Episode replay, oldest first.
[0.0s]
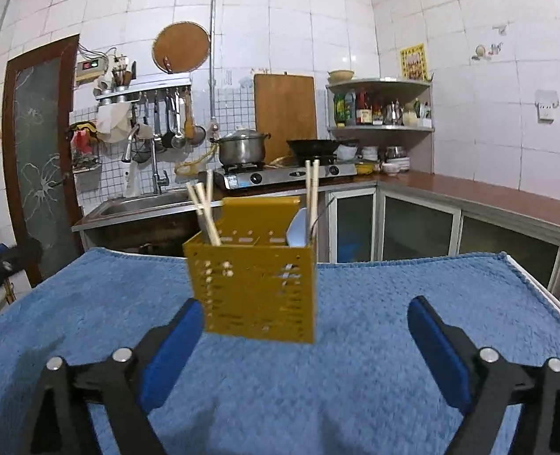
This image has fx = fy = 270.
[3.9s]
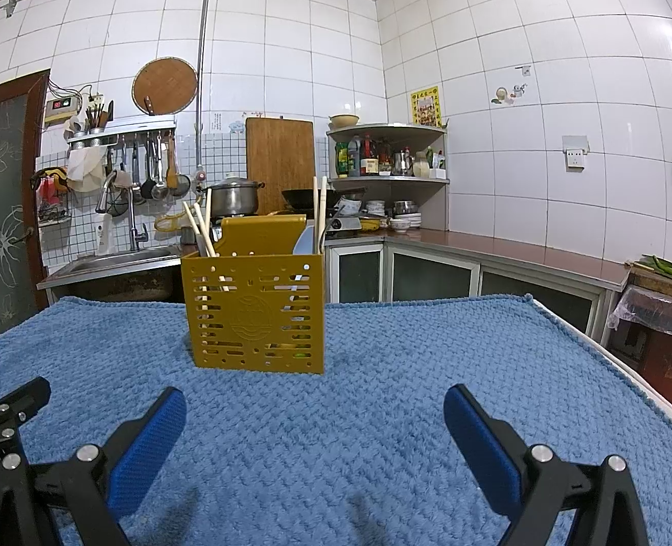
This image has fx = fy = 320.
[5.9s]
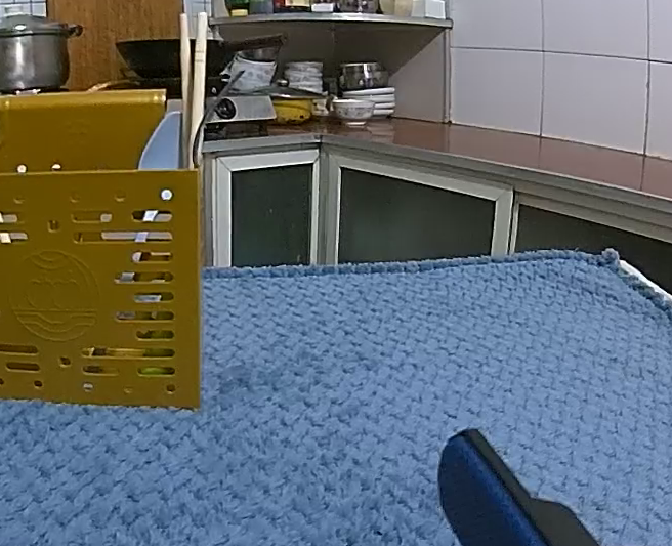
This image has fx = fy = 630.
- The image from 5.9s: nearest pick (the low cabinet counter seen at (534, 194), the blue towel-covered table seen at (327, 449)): the blue towel-covered table
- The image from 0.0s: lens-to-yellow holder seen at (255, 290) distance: 304 mm
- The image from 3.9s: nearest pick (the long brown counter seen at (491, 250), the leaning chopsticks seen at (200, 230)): the leaning chopsticks
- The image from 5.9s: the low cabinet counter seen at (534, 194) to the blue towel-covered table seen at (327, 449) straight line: 923 mm
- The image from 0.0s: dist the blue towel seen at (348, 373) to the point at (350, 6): 2431 mm
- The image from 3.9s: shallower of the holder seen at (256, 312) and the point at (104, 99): the holder seen at (256, 312)
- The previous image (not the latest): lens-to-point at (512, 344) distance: 382 mm
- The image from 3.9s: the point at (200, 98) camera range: 1430 mm
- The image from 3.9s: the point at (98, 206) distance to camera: 1013 mm
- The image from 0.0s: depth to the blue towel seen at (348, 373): 259 mm
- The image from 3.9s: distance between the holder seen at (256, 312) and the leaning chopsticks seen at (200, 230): 136 mm
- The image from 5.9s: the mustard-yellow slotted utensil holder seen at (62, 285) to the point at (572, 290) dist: 429 mm
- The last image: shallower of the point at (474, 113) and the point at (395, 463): the point at (395, 463)
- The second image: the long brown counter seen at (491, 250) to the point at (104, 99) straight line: 1990 mm
